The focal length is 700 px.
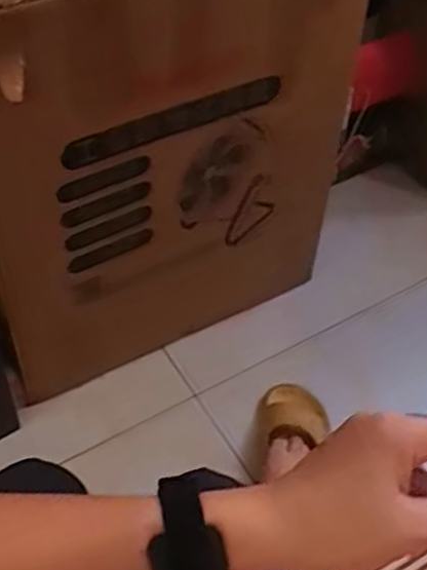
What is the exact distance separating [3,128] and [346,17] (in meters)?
0.480

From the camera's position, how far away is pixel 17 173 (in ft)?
2.777

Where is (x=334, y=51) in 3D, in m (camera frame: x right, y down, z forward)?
(0.166, -0.322, 0.968)

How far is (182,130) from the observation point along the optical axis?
0.944 meters

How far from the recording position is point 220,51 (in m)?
0.873

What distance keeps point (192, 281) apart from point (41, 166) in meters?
0.389

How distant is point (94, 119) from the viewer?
843mm

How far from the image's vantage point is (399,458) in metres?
0.362

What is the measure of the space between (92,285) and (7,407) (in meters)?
0.229

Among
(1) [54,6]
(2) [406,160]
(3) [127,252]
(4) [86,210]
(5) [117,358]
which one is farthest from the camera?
(2) [406,160]

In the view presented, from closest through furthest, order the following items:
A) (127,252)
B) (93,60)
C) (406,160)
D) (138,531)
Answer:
1. (138,531)
2. (93,60)
3. (127,252)
4. (406,160)

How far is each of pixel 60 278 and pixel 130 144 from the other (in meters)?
0.233

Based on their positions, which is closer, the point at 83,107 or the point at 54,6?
the point at 54,6

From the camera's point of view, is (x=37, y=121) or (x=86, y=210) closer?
(x=37, y=121)

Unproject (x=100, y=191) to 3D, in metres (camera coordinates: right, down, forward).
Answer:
(-0.154, -0.127, 0.935)

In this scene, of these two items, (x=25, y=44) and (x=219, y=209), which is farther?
(x=219, y=209)

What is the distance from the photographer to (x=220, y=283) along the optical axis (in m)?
1.209

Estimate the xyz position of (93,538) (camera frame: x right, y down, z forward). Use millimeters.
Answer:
(-58, 122, 341)

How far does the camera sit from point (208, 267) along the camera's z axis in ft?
3.821

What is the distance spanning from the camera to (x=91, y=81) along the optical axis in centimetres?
80.1

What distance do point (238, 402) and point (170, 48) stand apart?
2.033 feet

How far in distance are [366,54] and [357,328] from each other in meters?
0.551

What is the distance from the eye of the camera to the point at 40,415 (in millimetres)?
1161
